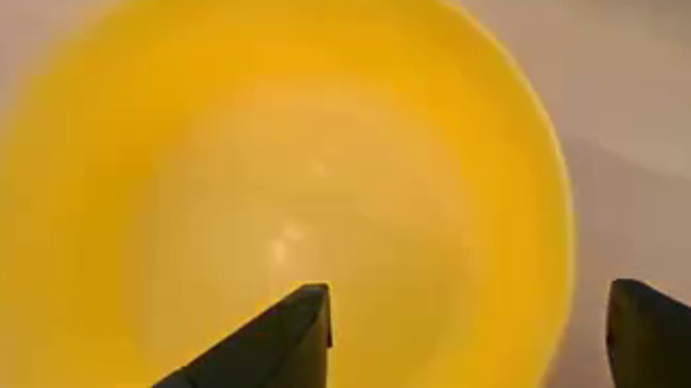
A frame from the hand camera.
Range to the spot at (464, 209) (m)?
about 0.164 m
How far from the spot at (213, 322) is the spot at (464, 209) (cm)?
about 6.8 cm
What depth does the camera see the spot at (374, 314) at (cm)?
about 16.8 cm
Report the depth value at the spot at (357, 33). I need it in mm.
about 153 mm
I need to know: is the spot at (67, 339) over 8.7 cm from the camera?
yes
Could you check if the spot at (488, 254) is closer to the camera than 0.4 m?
yes
